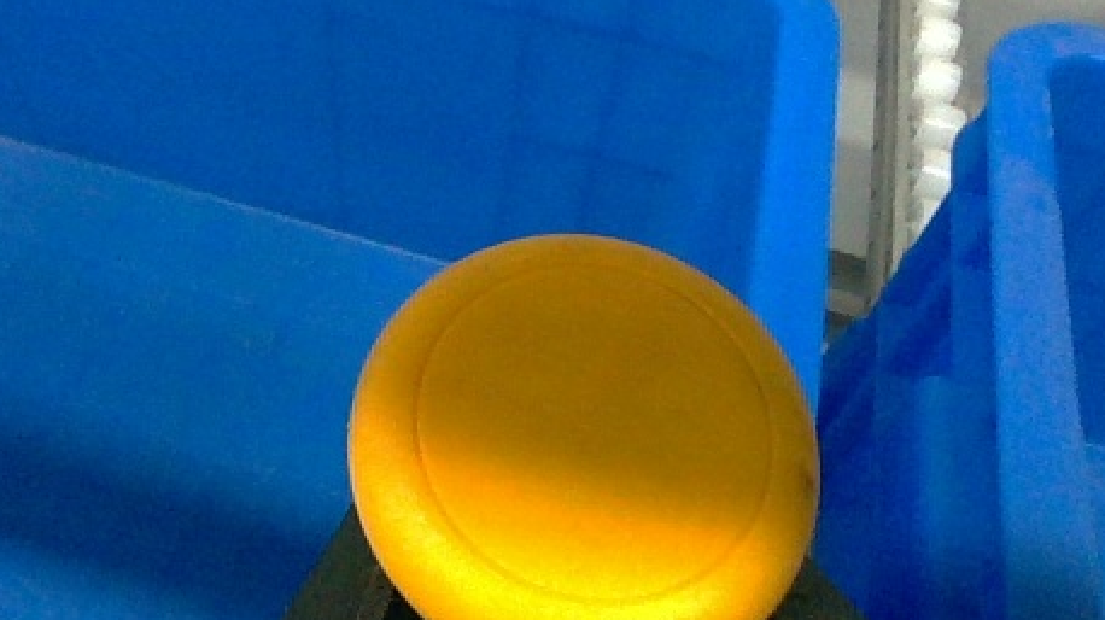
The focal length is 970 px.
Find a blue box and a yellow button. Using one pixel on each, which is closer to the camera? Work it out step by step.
Blue box: pixel (95, 379), depth ≈ 35.2 cm
Yellow button: pixel (582, 440), depth ≈ 7.3 cm
Comparison: 7.3 < 35.2
Closer to the camera: yellow button
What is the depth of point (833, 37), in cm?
23.8
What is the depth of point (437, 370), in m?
0.07
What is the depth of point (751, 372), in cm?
7.7
